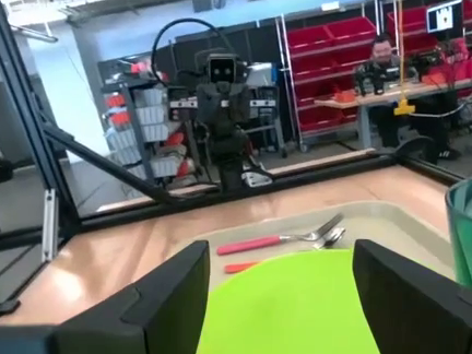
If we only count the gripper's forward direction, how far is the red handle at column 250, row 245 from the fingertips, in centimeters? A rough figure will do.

36 cm ahead.

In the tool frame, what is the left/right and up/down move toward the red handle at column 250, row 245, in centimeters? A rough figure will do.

It's 1 cm left and 20 cm down in the gripper's frame.

